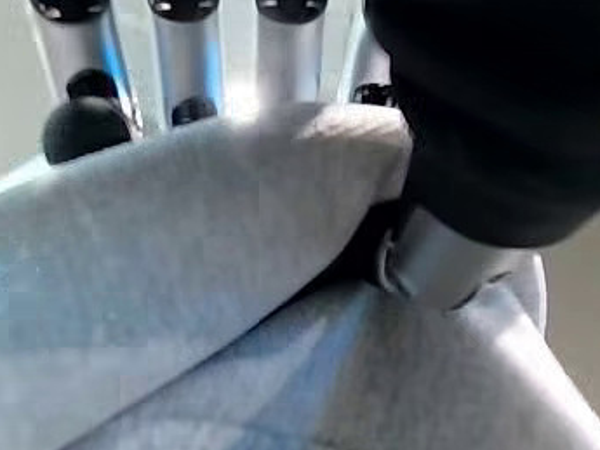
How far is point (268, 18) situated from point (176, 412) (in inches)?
3.33

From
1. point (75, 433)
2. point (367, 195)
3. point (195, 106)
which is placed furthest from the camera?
point (195, 106)

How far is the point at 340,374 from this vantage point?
0.08m

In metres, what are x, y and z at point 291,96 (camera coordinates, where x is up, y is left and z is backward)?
(0.030, 0.002, -0.126)

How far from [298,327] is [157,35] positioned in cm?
7.6

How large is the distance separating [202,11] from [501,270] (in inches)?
3.19

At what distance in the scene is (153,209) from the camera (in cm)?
7.9

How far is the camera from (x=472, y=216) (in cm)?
7.6

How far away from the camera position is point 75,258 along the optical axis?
0.07 m

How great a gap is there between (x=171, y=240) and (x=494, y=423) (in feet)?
0.18

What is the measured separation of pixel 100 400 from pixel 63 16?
7.6 centimetres

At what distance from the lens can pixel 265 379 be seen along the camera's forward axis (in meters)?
0.08

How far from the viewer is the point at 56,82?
11.7 cm

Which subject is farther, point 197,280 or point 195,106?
point 195,106

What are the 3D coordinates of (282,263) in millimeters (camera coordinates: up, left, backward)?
(-6, 3, -84)

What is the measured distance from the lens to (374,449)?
0.08 m

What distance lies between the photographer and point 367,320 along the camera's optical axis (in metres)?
0.09

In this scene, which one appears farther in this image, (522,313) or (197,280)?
(522,313)

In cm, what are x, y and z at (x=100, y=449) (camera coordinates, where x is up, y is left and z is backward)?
(-3.0, 2.6, -7.0)

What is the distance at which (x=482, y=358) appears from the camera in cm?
8.8

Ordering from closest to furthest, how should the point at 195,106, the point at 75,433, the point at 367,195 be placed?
the point at 75,433 < the point at 367,195 < the point at 195,106
